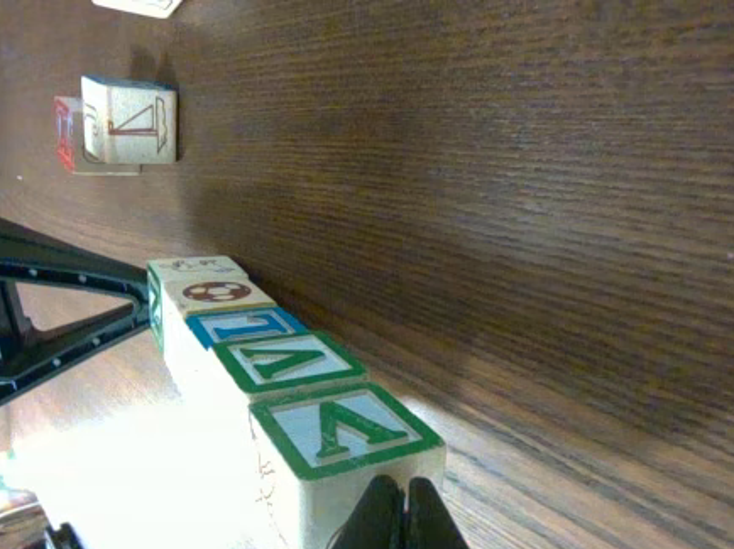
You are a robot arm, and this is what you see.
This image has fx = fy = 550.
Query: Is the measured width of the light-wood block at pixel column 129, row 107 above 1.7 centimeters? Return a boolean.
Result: true
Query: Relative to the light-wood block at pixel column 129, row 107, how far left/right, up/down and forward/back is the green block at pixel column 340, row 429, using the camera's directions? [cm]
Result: 9.7 centimeters to the right, 10.3 centimeters down, 11.2 centimeters back
